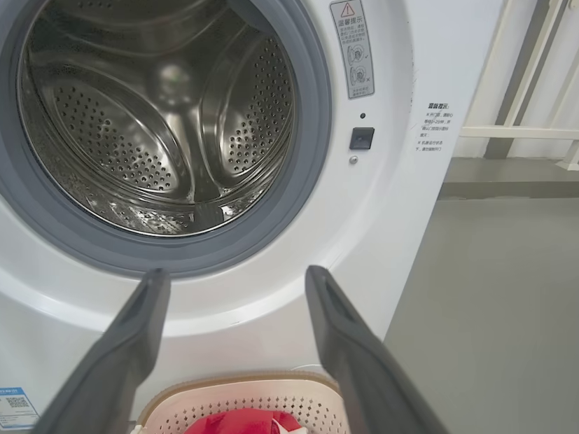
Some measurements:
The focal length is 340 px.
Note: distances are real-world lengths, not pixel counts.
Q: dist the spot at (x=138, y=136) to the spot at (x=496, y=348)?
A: about 809 mm
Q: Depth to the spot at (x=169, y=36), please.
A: about 512 mm
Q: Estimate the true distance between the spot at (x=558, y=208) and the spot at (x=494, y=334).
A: about 810 mm
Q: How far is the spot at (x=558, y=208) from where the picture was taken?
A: about 1321 mm
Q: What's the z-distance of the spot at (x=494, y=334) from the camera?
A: about 762 mm
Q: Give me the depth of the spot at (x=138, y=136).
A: about 603 mm
